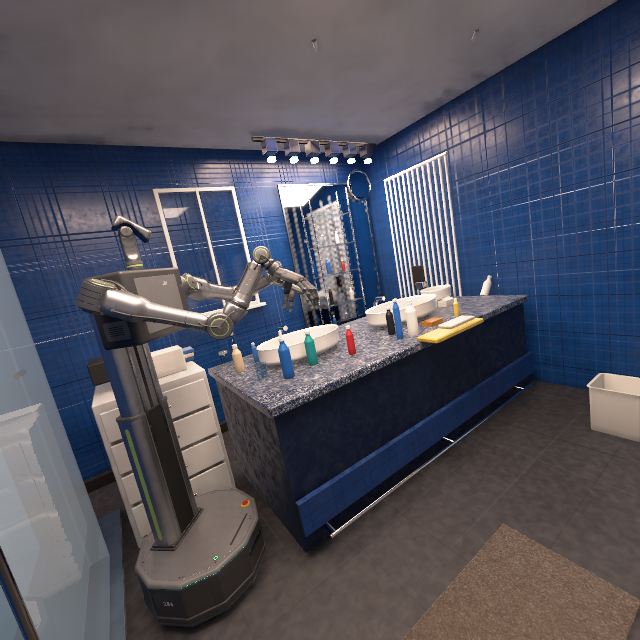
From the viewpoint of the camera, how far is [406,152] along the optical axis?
3509mm

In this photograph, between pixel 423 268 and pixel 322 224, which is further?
pixel 322 224

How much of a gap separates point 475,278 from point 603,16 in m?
1.96

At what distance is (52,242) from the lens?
2.42 m

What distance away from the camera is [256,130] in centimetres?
283.2

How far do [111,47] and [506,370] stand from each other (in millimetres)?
3227

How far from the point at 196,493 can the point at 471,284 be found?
9.995 ft

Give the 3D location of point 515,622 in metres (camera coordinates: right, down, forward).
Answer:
(0.731, 1.132, 1.187)

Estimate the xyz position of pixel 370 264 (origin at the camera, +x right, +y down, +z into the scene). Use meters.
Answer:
(0.661, -0.726, 4.151)

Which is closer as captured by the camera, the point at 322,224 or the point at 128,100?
the point at 128,100

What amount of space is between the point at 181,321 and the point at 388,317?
4.713 ft

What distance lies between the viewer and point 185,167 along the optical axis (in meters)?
2.91

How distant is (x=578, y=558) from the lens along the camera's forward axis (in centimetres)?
137.3

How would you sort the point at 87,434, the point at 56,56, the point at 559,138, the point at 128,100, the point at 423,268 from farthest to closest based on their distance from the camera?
the point at 423,268 → the point at 87,434 → the point at 559,138 → the point at 128,100 → the point at 56,56

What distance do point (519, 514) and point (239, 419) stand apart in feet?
5.34

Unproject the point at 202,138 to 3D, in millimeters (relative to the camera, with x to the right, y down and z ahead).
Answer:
(-1032, -1594, 2786)

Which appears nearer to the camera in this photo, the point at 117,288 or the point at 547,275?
the point at 117,288

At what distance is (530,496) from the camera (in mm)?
1731

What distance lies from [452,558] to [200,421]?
5.116ft

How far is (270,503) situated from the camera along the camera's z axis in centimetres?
190.6

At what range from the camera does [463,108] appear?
2910mm

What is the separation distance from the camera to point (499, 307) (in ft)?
8.04

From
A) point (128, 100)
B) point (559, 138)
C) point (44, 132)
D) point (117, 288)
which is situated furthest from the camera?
point (559, 138)
